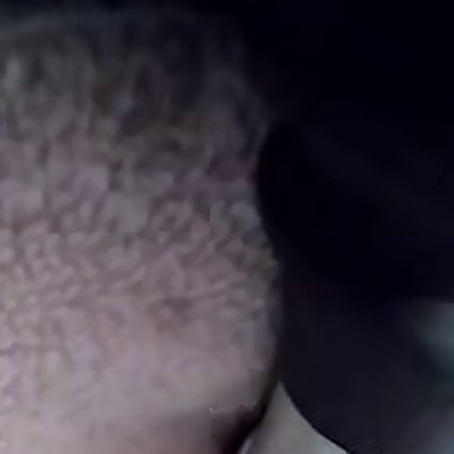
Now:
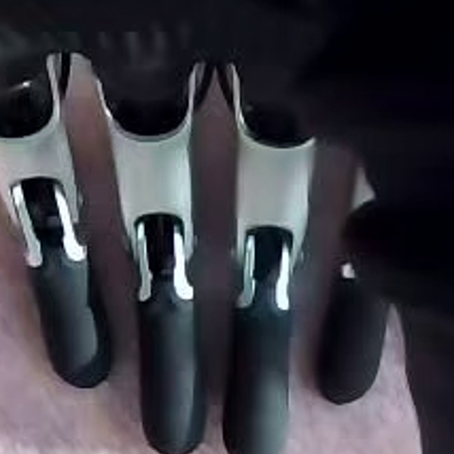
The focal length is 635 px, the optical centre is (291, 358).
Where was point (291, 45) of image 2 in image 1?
on the gripper
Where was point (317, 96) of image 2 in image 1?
on the gripper
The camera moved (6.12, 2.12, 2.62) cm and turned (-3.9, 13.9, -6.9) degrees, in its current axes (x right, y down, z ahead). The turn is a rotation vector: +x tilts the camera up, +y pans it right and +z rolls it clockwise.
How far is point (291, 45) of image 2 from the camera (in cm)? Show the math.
Match in image 1: it moves with the camera, so can't triangulate
Depth ~ 6.2 cm
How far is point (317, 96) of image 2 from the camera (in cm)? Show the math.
Match in image 1: it moves with the camera, so can't triangulate
Depth ~ 6.2 cm
